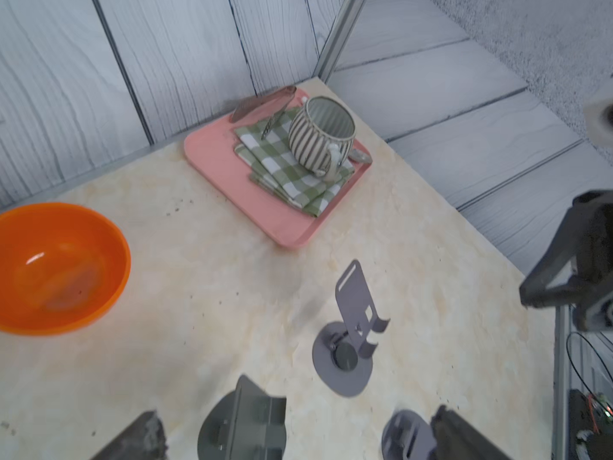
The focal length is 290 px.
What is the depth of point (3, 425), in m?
0.219
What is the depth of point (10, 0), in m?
0.218
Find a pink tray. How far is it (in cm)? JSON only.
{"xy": [287, 225], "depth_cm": 40.6}
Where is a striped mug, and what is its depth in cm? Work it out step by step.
Pixel: (310, 133)
Edges: (305, 168), (337, 102)
Span in the image = sqrt((337 - 305)**2 + (168 - 102)**2) = 73 px
Real span ~ 10.9 cm
Distance = focal length * real span / span in the image = 290 * 10.9 / 73 = 43.3 cm
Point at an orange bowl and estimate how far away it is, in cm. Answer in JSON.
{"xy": [44, 264], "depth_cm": 25.7}
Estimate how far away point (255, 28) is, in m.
0.411
